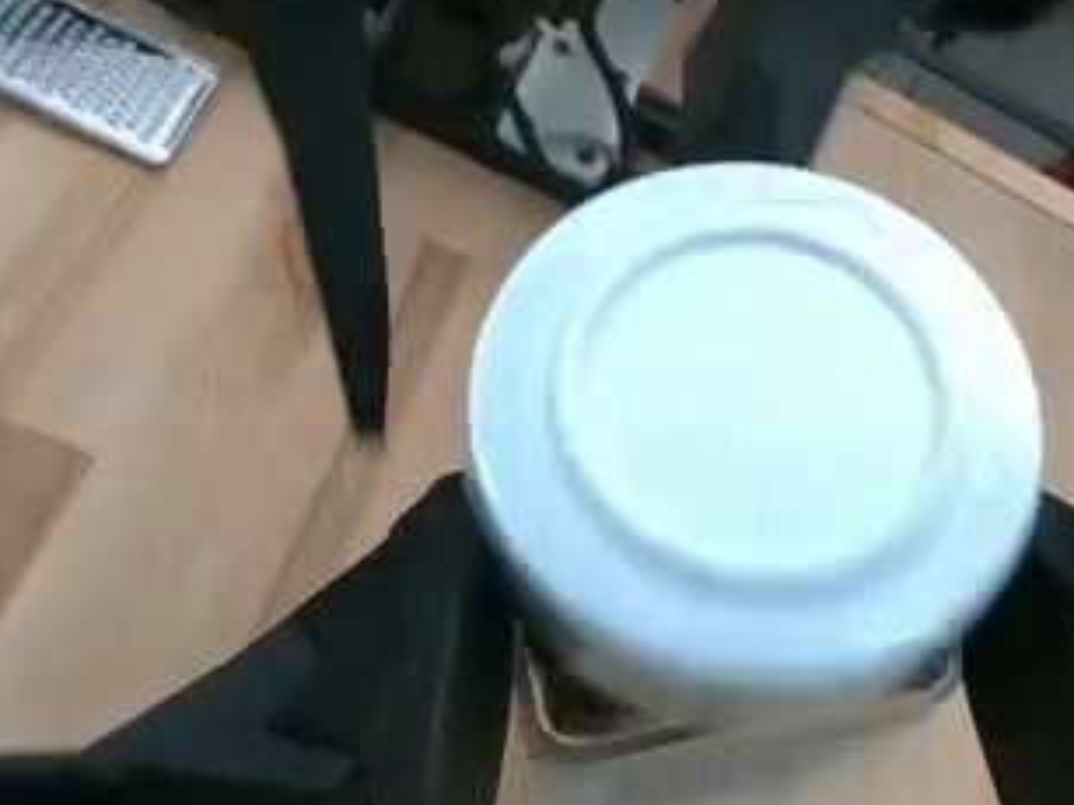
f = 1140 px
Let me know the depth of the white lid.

~8.2 centimetres.

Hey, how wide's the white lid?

~4.2 centimetres.

